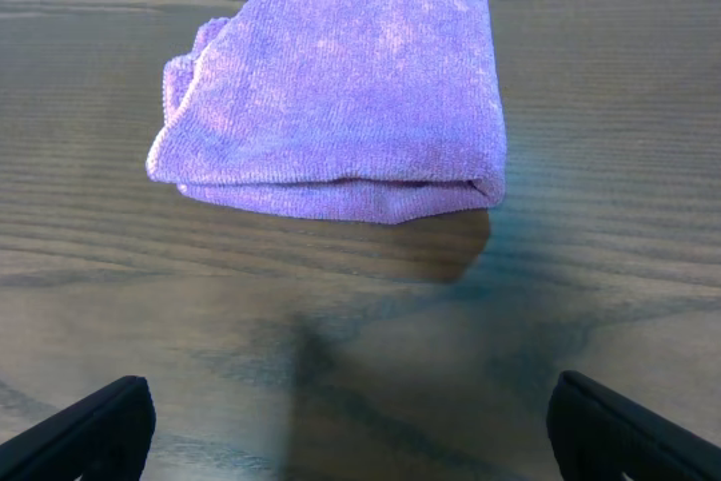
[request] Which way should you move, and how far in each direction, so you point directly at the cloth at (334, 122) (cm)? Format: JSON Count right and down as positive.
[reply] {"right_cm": -0.3, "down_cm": -3.7}
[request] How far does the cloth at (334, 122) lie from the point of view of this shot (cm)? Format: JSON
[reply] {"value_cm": 18.2}
